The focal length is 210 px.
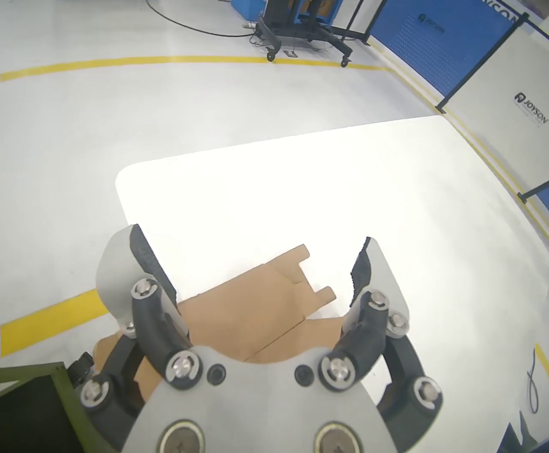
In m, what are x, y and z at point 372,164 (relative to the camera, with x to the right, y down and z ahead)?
(0.228, -0.136, 0.415)

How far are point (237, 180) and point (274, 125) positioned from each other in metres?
1.251

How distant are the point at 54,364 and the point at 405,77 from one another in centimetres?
416.3

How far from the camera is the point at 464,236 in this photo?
0.415m

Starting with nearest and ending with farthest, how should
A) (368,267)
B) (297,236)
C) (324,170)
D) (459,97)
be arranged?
1. (368,267)
2. (297,236)
3. (324,170)
4. (459,97)

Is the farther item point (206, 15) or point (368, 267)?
point (206, 15)

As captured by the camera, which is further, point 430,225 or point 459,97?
point 459,97

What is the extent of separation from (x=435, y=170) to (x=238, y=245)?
549 mm

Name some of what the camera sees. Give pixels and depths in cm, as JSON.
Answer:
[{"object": "carton", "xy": [257, 300], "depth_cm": 21.5}, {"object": "table", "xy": [257, 193], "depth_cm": 29.5}]

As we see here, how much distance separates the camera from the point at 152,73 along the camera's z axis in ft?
4.153

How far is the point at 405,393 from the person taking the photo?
0.206 ft

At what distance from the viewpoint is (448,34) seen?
2.065 meters

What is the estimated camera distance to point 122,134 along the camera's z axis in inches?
39.48

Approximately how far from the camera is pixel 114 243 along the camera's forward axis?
3.79 inches

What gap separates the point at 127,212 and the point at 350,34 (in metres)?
3.937

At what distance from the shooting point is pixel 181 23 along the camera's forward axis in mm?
1654

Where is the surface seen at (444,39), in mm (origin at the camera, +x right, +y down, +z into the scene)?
(2157, -2257, 2120)

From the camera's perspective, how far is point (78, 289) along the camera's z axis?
67.5 cm
